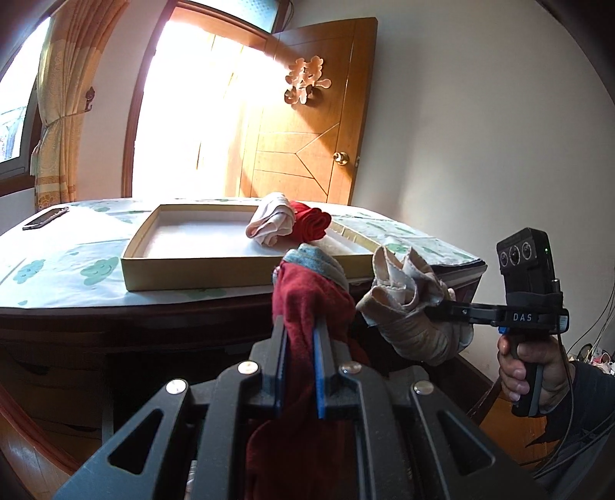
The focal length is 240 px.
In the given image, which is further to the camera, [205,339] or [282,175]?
[282,175]

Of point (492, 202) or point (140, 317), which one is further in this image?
point (492, 202)

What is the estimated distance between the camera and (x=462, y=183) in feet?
2.733

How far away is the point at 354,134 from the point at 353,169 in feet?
0.593

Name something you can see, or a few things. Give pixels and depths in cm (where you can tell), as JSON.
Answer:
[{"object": "shallow cardboard box", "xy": [215, 269], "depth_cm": 19.4}, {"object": "wooden door", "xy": [308, 127], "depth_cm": 115.7}, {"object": "phone", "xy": [45, 218]}, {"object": "cloud-print cloth", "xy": [62, 265]}]

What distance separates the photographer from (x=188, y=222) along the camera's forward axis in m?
0.370

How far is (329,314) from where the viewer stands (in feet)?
0.380

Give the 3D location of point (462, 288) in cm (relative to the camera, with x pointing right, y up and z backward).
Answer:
(40.5, -6.4, -49.0)

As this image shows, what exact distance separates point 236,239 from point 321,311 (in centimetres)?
24.8

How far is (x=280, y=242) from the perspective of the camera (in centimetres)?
34.0

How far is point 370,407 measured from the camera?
0.187 feet

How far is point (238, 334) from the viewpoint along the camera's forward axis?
20.7cm

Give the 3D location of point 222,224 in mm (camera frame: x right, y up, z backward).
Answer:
(-137, 68, -392)

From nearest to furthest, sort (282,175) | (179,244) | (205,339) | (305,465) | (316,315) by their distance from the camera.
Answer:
1. (305,465)
2. (316,315)
3. (205,339)
4. (179,244)
5. (282,175)

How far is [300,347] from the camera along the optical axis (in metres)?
0.099

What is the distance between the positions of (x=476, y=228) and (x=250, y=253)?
1.012m

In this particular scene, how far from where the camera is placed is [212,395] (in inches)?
2.63

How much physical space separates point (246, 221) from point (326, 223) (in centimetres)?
16.7
